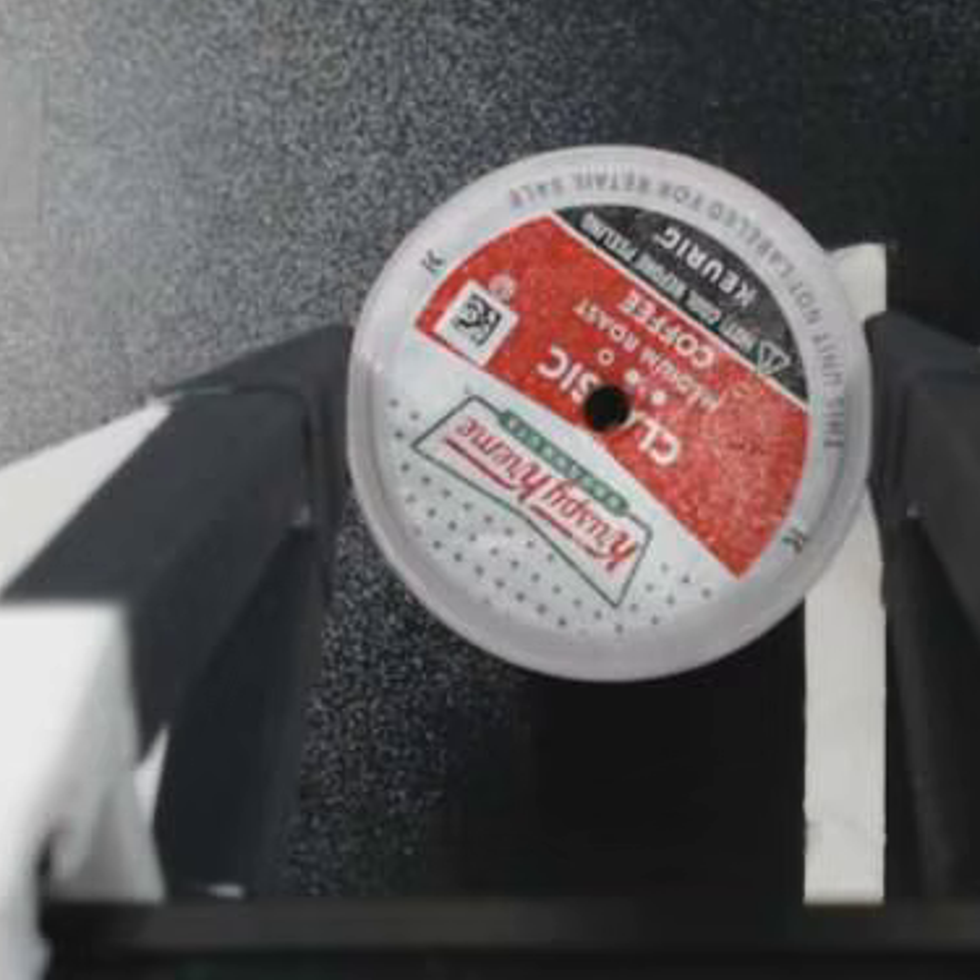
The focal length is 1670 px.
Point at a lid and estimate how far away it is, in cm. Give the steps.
Position in the image: (672, 301)
Endpoints: (608, 147), (608, 678)
Apparent span = 678 - 147 = 531 px
True span: about 3.9 cm
Depth = focal length * true span / apparent span = 1670 * 3.9 / 531 = 12.3 cm
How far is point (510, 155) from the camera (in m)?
0.193
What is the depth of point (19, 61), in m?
0.196
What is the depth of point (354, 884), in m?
0.191
